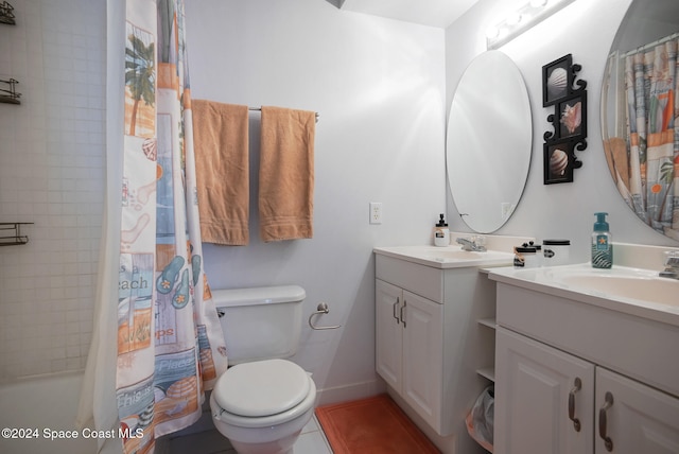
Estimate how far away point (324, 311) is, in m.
1.749
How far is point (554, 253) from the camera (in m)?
1.253
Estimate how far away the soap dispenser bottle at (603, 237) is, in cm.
114.5
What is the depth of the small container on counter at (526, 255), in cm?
123.2
